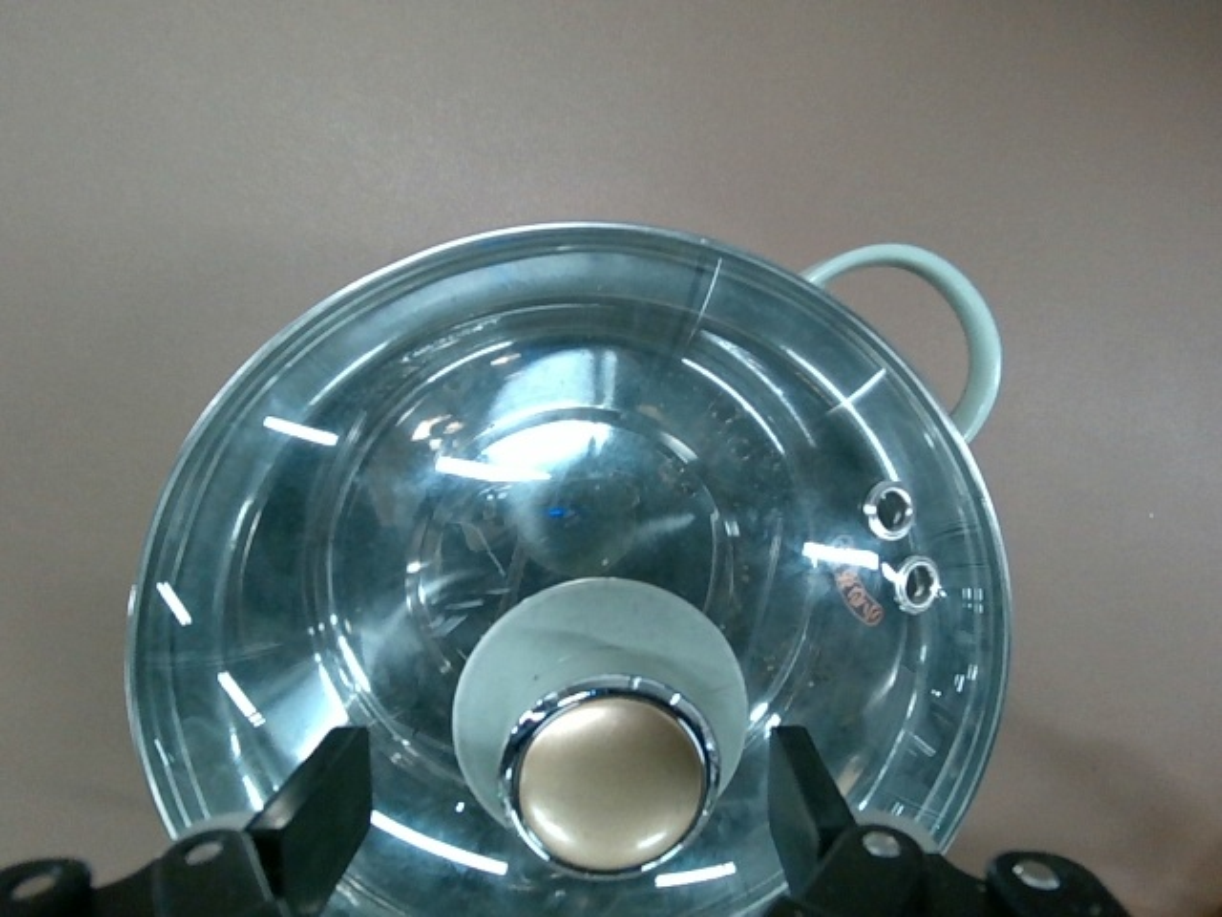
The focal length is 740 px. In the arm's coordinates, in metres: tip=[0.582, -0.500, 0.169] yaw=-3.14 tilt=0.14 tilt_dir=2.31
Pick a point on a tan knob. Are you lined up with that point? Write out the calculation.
Tan knob: at (613, 774)
Where the gripper would land: (570, 746)
Error right in the picture ≈ 0.008 m
Error up in the picture ≈ 0.008 m, ignoring height (the point only appears below the landing spot because of the viewpoint)
Picture right, in the arm's axes = (cos(yaw), sin(yaw)) = (cos(-3.14), sin(-3.14)) = (-1.000, -0.002)
Picture up, in the arm's axes = (-sin(yaw), cos(yaw)) = (0.002, -1.000)
Move = error right · picture right + error up · picture up = 0.008 · (-1.000, -0.002) + 0.008 · (0.002, -1.000) = (-0.008, -0.008) m
Target = tip + move = (0.582, -0.500) + (-0.008, -0.008) = (0.574, -0.508) m
Length of the move = √((-0.008)² + (-0.008)²) = 0.011 m
Lined up (within 0.02 m)? 0.011 < 0.02, so yes
